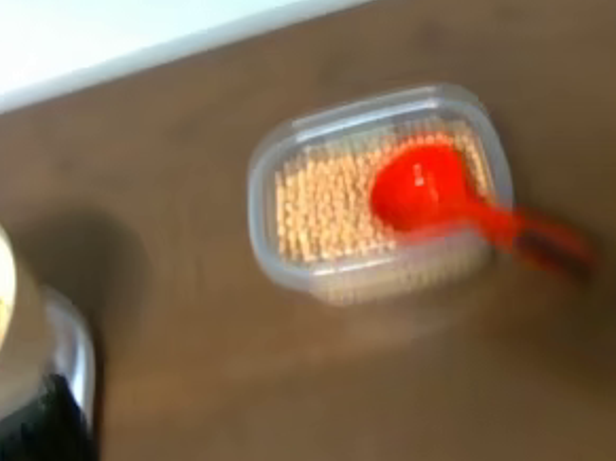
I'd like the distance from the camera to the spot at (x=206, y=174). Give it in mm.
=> 562 mm
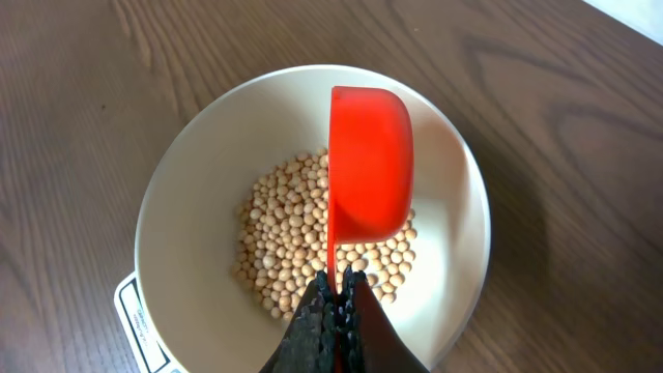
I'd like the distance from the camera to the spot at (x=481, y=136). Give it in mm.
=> 265 mm
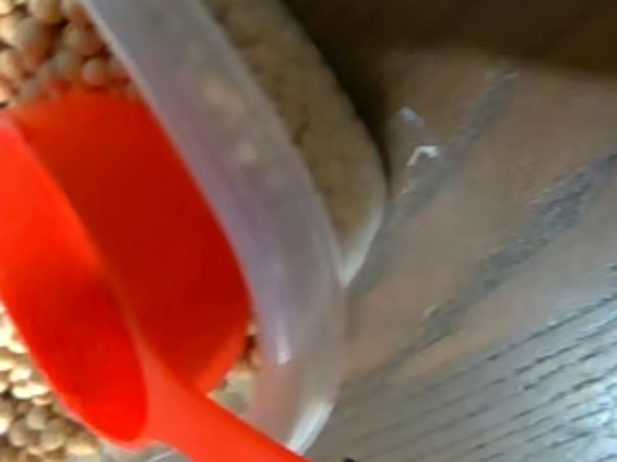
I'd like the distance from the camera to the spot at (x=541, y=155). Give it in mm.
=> 144 mm
